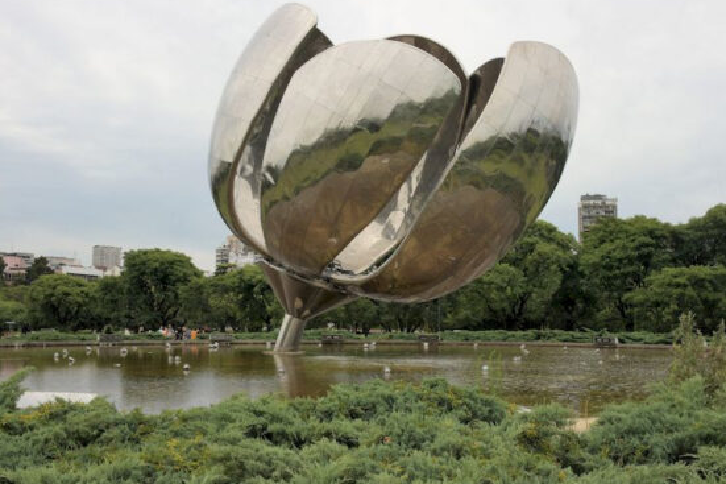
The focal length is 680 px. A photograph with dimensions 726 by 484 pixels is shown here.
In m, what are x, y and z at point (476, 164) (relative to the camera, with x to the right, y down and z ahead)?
(1.86, -1.27, 11.05)

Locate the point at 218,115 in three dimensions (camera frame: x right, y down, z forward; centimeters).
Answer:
(-281, -246, 1346)

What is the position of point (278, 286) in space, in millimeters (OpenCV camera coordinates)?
(-2143, 1147, 17446)

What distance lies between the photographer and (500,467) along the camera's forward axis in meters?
4.03

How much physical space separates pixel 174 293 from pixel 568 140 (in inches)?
1657

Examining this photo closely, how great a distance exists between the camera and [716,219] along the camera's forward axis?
1654 inches

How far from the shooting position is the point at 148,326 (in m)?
50.7

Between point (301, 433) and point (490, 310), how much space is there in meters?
41.3

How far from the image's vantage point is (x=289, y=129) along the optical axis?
456 inches

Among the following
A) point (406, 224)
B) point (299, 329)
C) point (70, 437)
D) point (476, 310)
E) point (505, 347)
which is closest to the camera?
point (70, 437)

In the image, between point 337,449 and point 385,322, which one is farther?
point 385,322

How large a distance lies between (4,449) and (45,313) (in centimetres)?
5206

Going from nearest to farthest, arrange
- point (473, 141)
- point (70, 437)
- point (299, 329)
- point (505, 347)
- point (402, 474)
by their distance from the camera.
point (402, 474), point (70, 437), point (473, 141), point (299, 329), point (505, 347)

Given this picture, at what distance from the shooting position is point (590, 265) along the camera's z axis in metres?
44.3

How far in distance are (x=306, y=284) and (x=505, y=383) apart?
5.42 meters

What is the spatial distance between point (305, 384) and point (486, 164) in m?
6.80

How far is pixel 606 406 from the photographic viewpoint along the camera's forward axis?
6364 millimetres

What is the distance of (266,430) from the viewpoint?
5558 mm

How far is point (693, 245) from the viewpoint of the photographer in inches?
1691

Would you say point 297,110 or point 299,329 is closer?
point 297,110

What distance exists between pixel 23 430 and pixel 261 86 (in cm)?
833

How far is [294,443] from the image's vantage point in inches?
217
